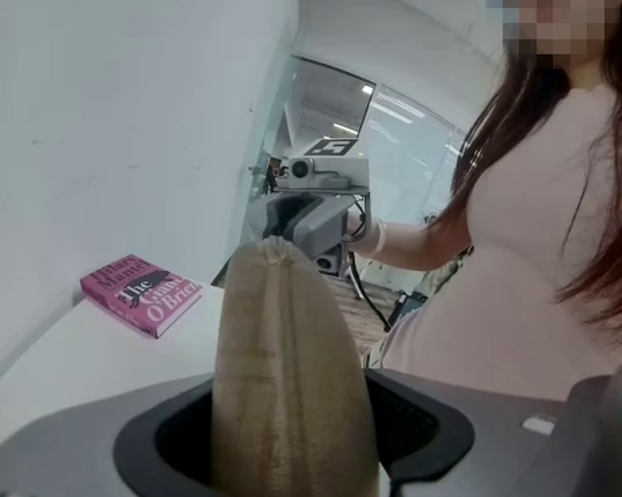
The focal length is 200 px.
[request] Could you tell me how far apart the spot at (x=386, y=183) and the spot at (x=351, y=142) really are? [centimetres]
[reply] Looks like 286.5 centimetres.
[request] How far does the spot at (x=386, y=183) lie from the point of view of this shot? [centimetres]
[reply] Roughly 278.6 centimetres from the viewpoint.
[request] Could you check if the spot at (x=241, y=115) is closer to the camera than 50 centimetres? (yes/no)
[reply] no
